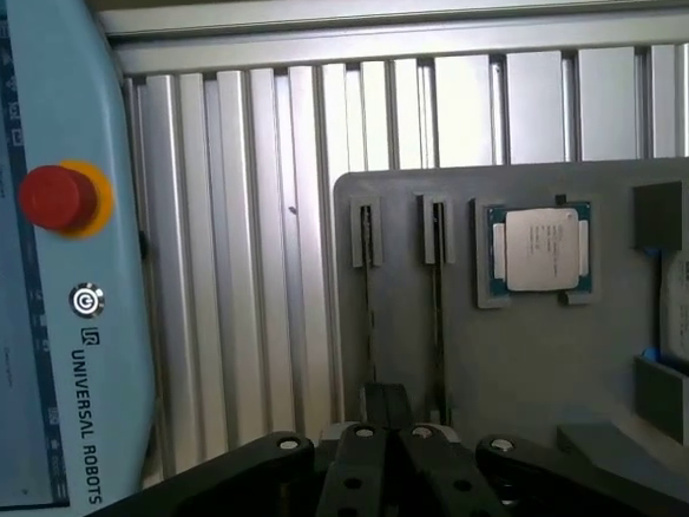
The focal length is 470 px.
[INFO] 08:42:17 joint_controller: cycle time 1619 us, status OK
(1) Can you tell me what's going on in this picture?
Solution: A black gripper reaches over a grey holder with a processor and slim upright parts, on a ridged metal surface beside a Universal Robots control panel.
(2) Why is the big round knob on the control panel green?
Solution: It's actually red.
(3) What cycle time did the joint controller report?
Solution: 1619 us
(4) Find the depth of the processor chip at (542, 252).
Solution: about 23.7 cm
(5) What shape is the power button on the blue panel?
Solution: The power button is round.
